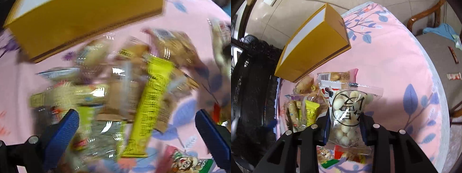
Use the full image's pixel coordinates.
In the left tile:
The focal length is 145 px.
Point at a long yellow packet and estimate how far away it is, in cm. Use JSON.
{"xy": [150, 103], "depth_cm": 17.2}
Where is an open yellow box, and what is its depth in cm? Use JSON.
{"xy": [89, 13], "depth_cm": 24.4}
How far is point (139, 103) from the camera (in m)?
0.19
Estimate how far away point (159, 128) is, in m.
0.19
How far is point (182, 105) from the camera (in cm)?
21.3
